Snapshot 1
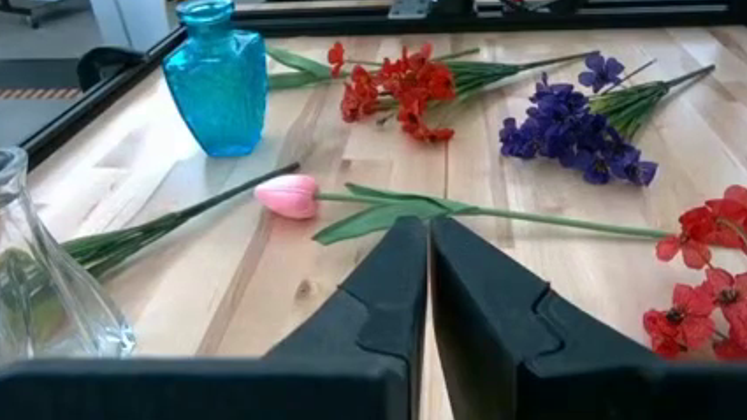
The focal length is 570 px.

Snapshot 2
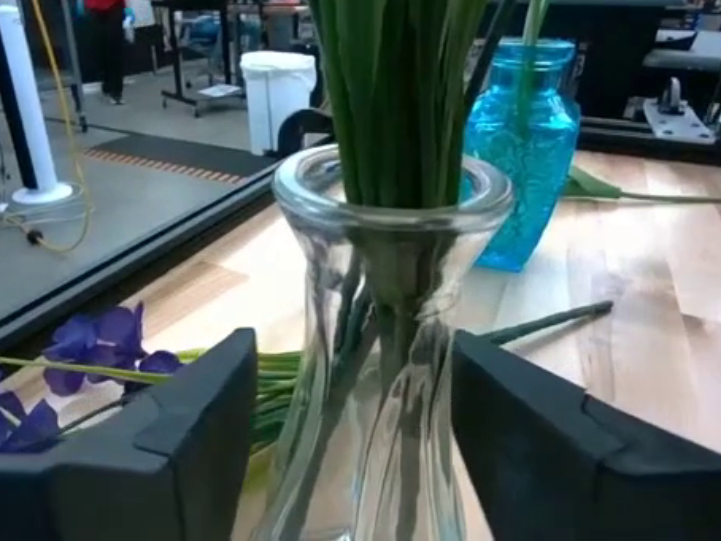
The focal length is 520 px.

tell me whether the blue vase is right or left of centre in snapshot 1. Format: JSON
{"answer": "left"}
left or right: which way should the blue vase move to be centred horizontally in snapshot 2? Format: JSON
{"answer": "left"}
